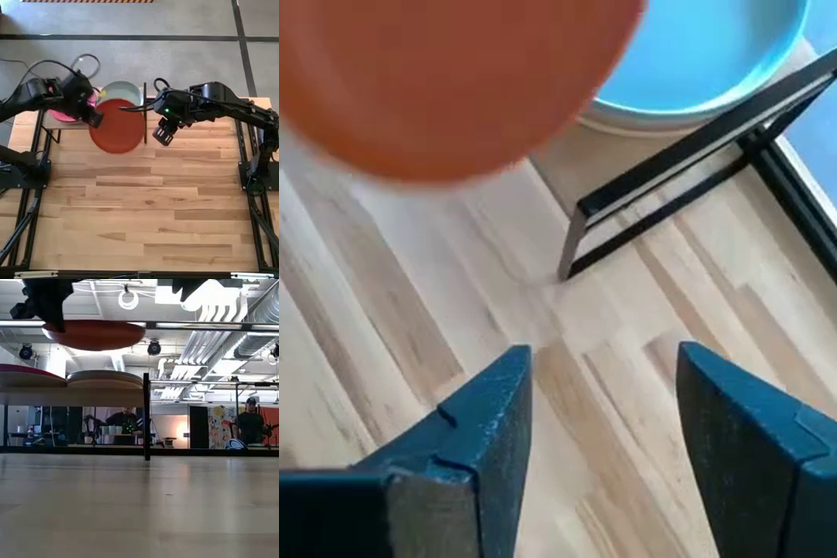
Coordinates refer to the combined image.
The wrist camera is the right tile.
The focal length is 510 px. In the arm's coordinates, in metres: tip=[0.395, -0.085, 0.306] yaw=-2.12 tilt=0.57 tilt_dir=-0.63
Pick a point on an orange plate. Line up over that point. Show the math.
Orange plate: pixel (435, 78)
Going straight down, the gripper lands at: (554, 381)
Error right in the picture ≈ -0.057 m
Error up in the picture ≈ 0.116 m
Picture right, in the arm's axes = (cos(yaw), sin(yaw)) = (cos(-2.12), sin(-2.12)) = (-0.522, -0.853)
Picture up, in the arm's axes = (-sin(yaw), cos(yaw)) = (0.853, -0.522)
Move = error right × picture right + error up × picture up = -0.057 × (-0.522, -0.853) + 0.116 × (0.853, -0.522) = (0.129, -0.012) m
Goal = tip + move = (0.395, -0.085) + (0.129, -0.012) = (0.524, -0.097) m
Length of the move = √(0.129² + (-0.012)²) = 0.130 m
Already lined up (within 0.02 m)? 0.130 ≥ 0.02, so no
